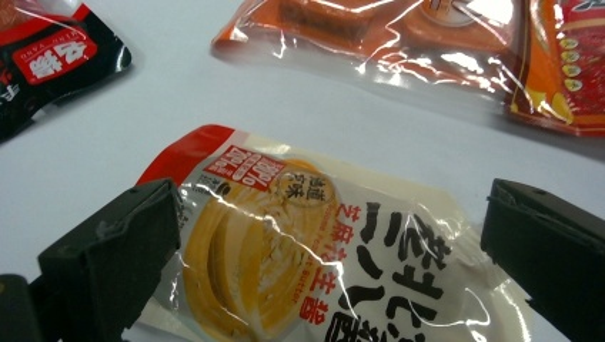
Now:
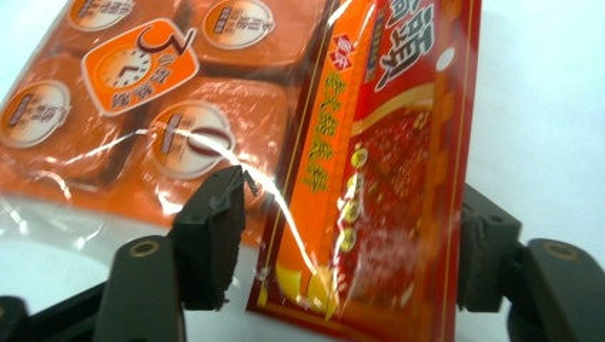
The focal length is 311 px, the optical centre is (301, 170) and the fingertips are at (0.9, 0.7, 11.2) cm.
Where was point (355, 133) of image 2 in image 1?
[559, 28]
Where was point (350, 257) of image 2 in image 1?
[578, 94]
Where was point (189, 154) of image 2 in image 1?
[453, 12]
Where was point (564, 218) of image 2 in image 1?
out of view
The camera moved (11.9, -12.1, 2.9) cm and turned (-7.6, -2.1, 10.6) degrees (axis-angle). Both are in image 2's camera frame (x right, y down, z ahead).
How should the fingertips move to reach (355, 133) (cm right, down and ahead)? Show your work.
In image 1: (559, 28)
Lens distortion: small
With the camera's turn undone = (559, 28) rotated by (7.6, 2.1, -10.6) degrees = (564, -84)
Shift in y = -84 - 133 = -217 px
Pixels from centre = -84 - 170 = -254 px
Depth = (focal length × move down - pixels from centre × move ahead) / shift = (311 × (-12.1) - (-254) × 2.9) / (-217) = (-3763.1 - (-736.6)) / (-217) = -3026.5 / (-217) = 13.9 cm
Right of the camera = (x - centre x) × depth / focal length = (355 - 301) × 13.9 / 311 = 2.4 cm
Down from the camera = (y - centre y) × depth / focal length = (133 - 170) × 13.9 / 311 = -1.7 cm
Offset = (right, down, depth) - fingertips = (2.4, -1.7, 13.9) - (0.9, 0.7, 11.2) = (1.5, -2.4, 2.7) cm
Between the fingers? no
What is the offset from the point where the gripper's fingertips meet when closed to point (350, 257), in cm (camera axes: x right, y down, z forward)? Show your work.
In image 1: (578, 94)
Lens distortion: small
With the camera's turn undone = (578, 94) rotated by (7.6, 2.1, -10.6) degrees = (591, -11)
Shift in y = -11 - 257 = -268 px
Pixels from centre = -11 - 170 = -181 px
Depth = (focal length × move down - pixels from centre × move ahead) / shift = (311 × (-12.1) - (-181) × 2.9) / (-268) = (-3763.1 - (-524.9)) / (-268) = -3238.2 / (-268) = 12.1 cm
Right of the camera = (x - centre x) × depth / focal length = (350 - 301) × 12.1 / 311 = 1.9 cm
Down from the camera = (y - centre y) × depth / focal length = (257 - 170) × 12.1 / 311 = 3.4 cm
Offset = (right, down, depth) - fingertips = (1.9, 3.4, 12.1) - (0.9, 0.7, 11.2) = (1.0, 2.7, 0.9) cm
Between the fingers? no
